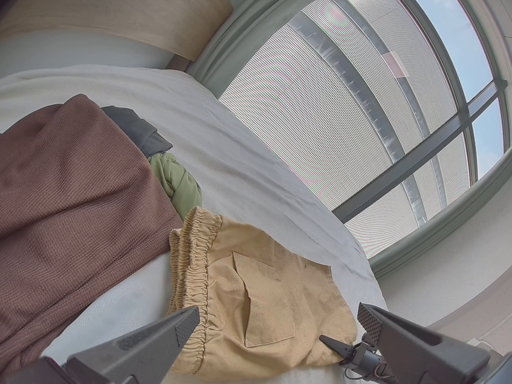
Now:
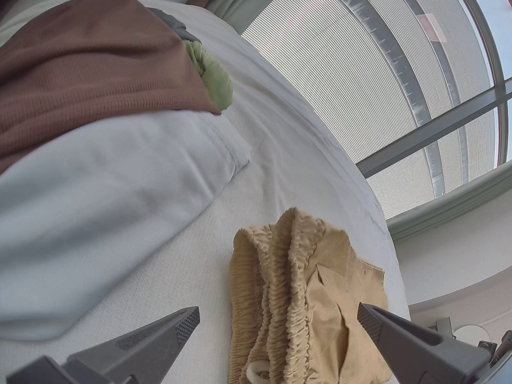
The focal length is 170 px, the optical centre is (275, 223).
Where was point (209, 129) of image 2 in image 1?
hidden
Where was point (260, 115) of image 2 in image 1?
[231, 207]
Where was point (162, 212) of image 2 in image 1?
hidden
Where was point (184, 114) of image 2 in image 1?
[160, 259]
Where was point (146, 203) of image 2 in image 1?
hidden
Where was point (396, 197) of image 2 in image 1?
[375, 236]
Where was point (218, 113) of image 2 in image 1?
hidden
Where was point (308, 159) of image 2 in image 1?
[279, 238]
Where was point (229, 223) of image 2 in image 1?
hidden
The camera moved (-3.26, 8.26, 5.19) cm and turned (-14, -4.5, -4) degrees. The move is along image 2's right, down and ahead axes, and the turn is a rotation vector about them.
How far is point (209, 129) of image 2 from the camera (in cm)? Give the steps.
Same point in image 1: hidden, so can't triangulate
Estimated depth ≈ 14.0 cm
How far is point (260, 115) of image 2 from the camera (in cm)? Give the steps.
Same point in image 1: (231, 207)
Lens distortion: too large to triangulate
Estimated depth ≈ 29.4 cm
